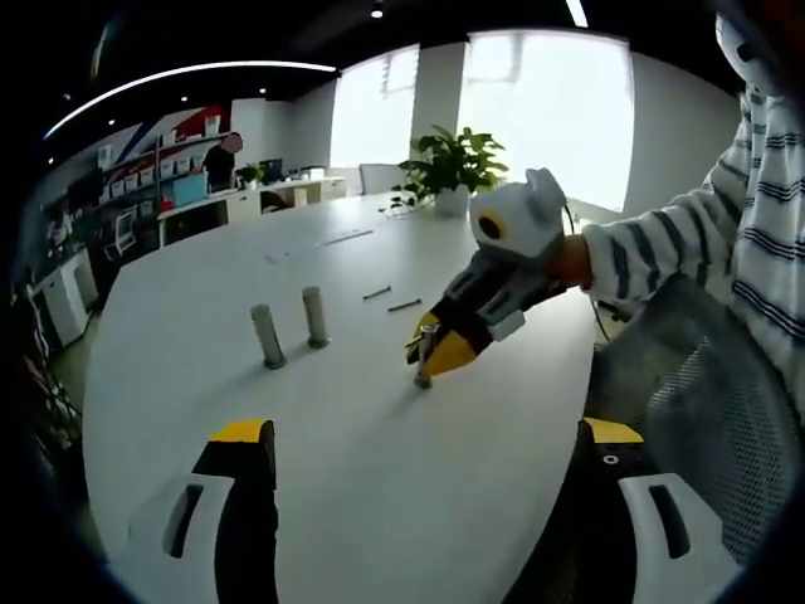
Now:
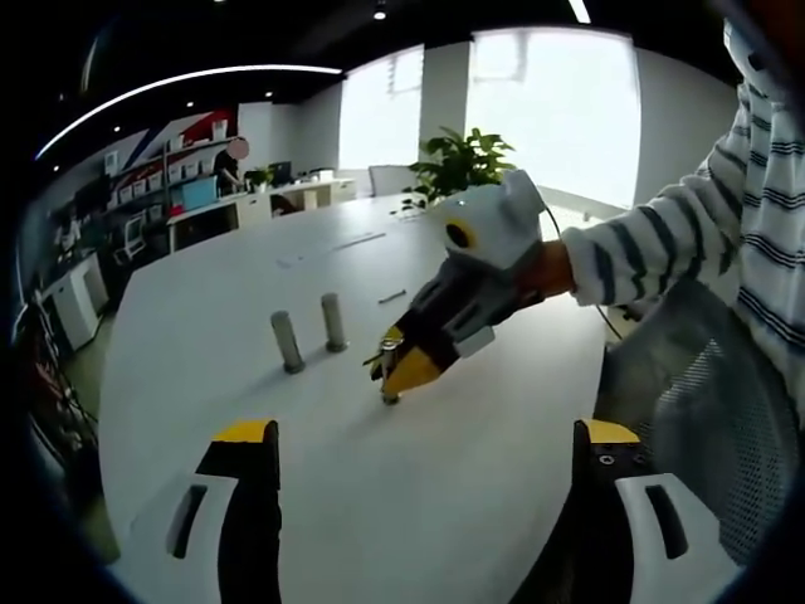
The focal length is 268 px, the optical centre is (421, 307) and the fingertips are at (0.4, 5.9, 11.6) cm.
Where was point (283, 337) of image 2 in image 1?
[264, 332]
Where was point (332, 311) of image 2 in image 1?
[314, 305]
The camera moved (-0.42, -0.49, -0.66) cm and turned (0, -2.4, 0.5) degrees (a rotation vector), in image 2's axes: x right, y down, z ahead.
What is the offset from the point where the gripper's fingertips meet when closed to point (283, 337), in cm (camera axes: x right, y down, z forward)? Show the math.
Match in image 1: (264, 332)
Lens distortion: too large to triangulate
Depth by eye ≈ 23.3 cm
Right of the camera ≈ -13.3 cm
Down from the camera ≈ 2.9 cm
Offset = (right, down, depth) − fingertips = (-13.3, 2.9, 23.3) − (0.4, 5.9, 11.6) = (-13.7, -3.0, 11.7) cm
Would the fingertips close on that exact spot? no
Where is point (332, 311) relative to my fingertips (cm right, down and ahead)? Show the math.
Match in image 1: (314, 305)
Lens distortion: small
With the camera's turn undone = (314, 305) rotated by (0, 2.4, -0.5) degrees = (327, 306)
Parallax in x = 327 − 332 = -5 px, too small to triangulate
Depth by eye ≈ 26.4 cm
Right of the camera ≈ -9.1 cm
Down from the camera ≈ 0.4 cm
Offset = (right, down, depth) − fingertips = (-9.1, 0.4, 26.4) − (0.4, 5.9, 11.6) = (-9.5, -5.5, 14.8) cm
Would the fingertips close on that exact spot? no
